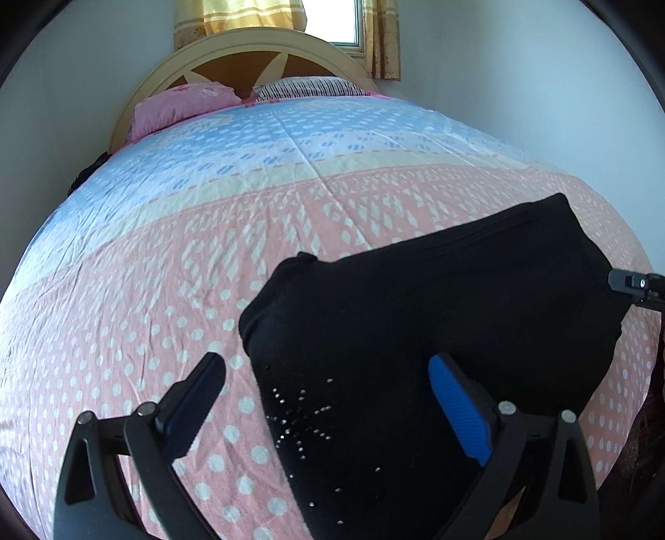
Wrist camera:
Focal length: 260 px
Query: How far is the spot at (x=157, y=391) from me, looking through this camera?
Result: 13.0 centimetres from the camera.
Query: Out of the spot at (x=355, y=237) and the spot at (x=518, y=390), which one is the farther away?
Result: I'd go with the spot at (x=355, y=237).
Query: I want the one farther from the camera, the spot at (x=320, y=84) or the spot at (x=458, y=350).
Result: I'd go with the spot at (x=320, y=84).
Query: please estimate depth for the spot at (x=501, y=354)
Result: Approximately 11.0 centimetres.
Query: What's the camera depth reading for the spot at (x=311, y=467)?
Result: The depth is 8.9 centimetres.
